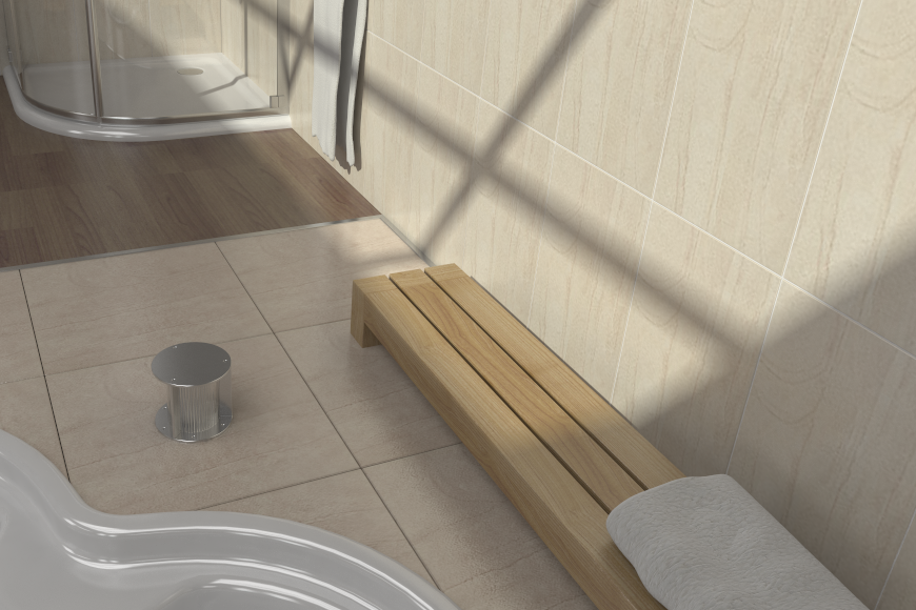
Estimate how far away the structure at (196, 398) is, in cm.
180.5
